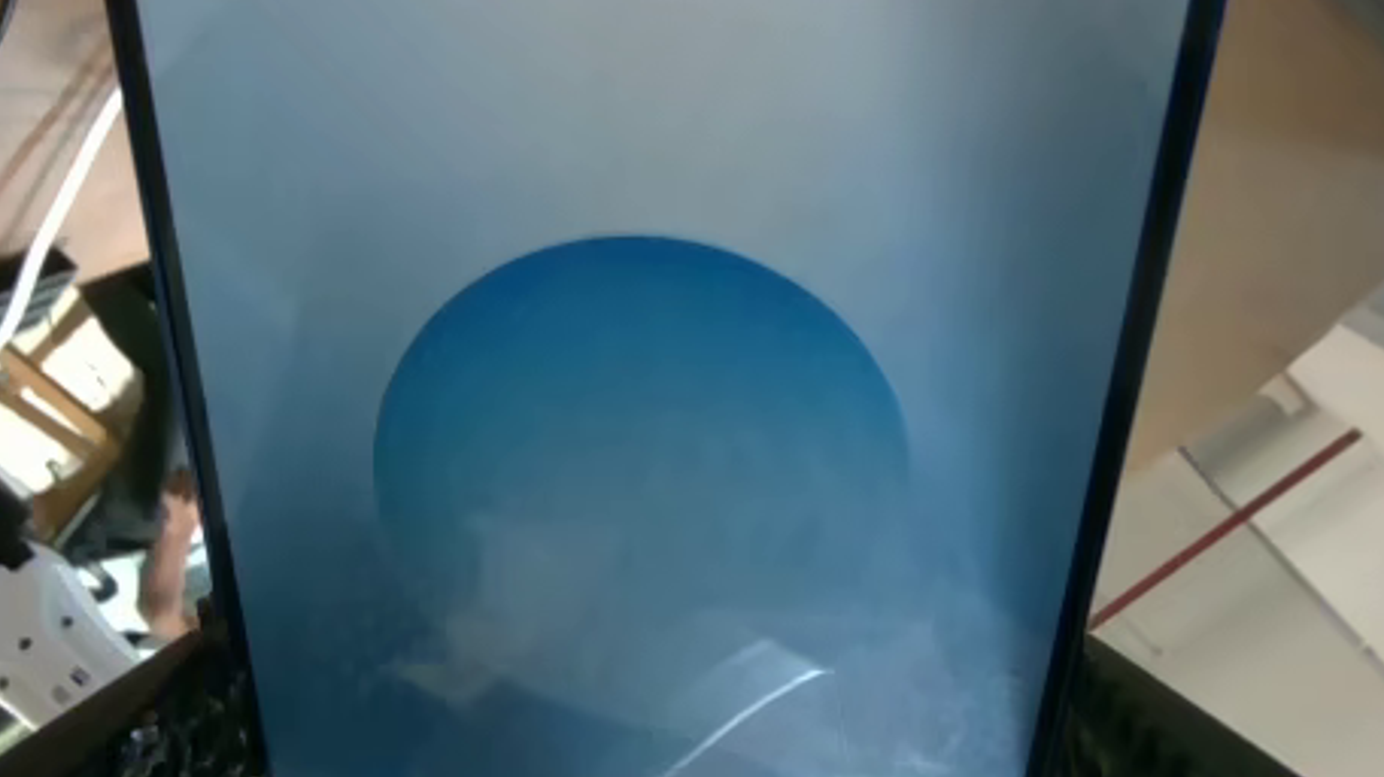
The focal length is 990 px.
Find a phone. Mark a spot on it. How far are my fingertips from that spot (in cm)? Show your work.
Where the fingertips would meet: pixel (637, 687), depth ≈ 9.5 cm
Phone: pixel (663, 113), depth ≈ 7.1 cm
Ahead = object depth - fingertip depth = 7.1 - 9.5 = -2.4 cm
Right of the fingertips ≈ 0.2 cm
Down from the fingertips ≈ -5.0 cm
Straight-line distance = √(ahead² + right² + down²) = √((-2.4)² + 0.2² + (-5.0)²) = 5.5 cm
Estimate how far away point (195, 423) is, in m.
0.083
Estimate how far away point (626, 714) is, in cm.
9.2
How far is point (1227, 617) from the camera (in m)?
3.208
